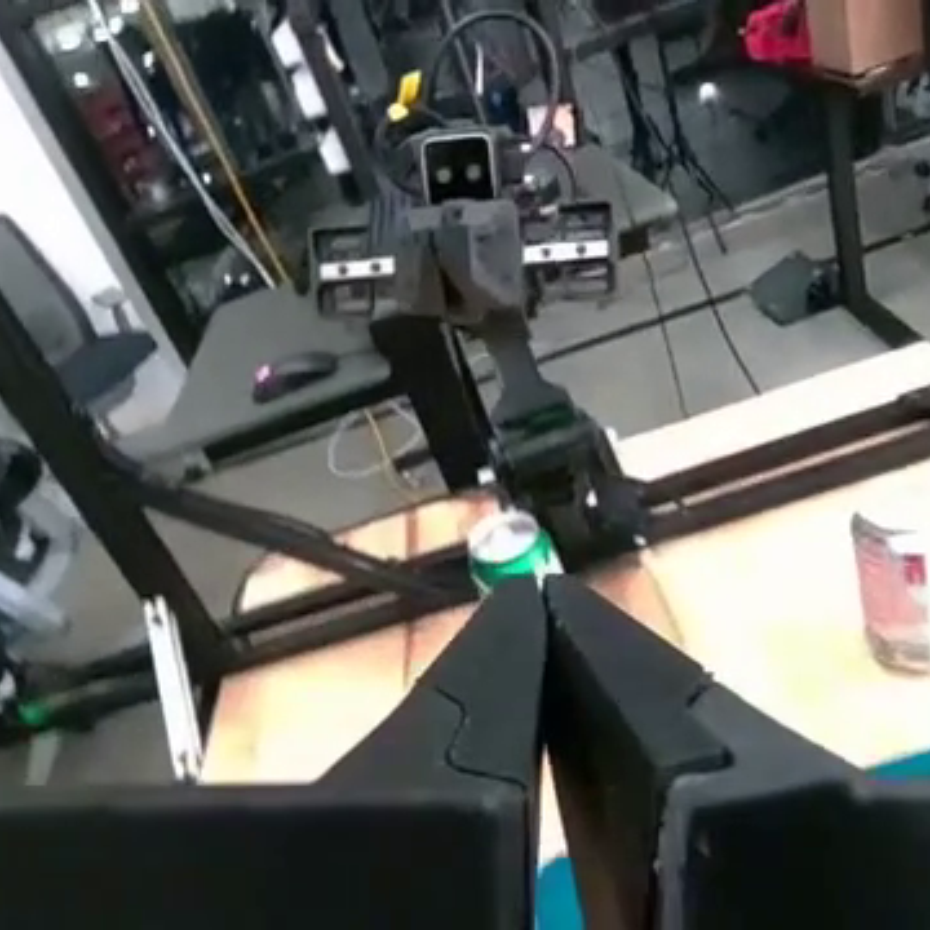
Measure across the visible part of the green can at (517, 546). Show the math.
Actual span ≈ 5.7 cm
Edges: (472, 561), (546, 537)
Span in the image = √((546 - 472)² + (561 - 537)²) = 78 px
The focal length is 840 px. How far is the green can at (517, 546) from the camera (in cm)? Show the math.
Depth = focal length · actual span / span in the image = 840 · 5.7 / 78 = 61.4 cm
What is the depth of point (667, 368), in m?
2.747
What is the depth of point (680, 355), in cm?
277.9
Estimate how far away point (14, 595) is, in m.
1.721
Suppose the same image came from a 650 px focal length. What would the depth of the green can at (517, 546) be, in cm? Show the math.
Depth = focal length · actual span / span in the image = 650 · 5.7 / 78 = 47.5 cm
